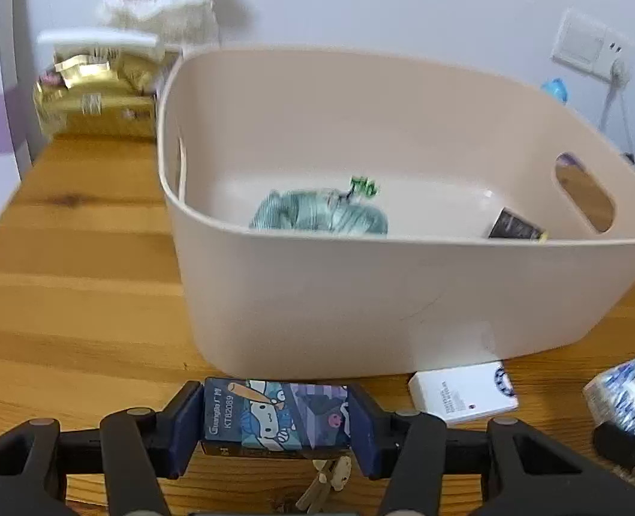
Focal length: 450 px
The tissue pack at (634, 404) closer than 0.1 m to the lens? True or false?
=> false
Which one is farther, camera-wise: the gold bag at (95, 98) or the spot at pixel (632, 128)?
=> Between the gold bag at (95, 98) and the spot at pixel (632, 128), the greater distance from the camera belongs to the spot at pixel (632, 128).
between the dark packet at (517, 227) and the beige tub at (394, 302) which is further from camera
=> Of the dark packet at (517, 227) and the beige tub at (394, 302), the one farther from the camera is the dark packet.
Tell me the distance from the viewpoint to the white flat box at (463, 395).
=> Relative to the camera, the white flat box at (463, 395) sits at a depth of 0.227 m.
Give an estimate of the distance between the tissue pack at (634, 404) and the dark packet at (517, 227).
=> Measured point to point, the tissue pack at (634, 404) and the dark packet at (517, 227) are 0.170 m apart.
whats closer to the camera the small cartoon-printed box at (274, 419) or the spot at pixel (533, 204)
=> Looking at the small cartoon-printed box at (274, 419) and the spot at pixel (533, 204), the camera sits closer to the small cartoon-printed box at (274, 419).
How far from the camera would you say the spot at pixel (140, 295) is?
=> The camera depth at the spot at pixel (140, 295) is 0.260 m.
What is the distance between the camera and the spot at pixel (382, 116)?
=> Seen from the camera, the spot at pixel (382, 116) lies at a depth of 0.331 m.
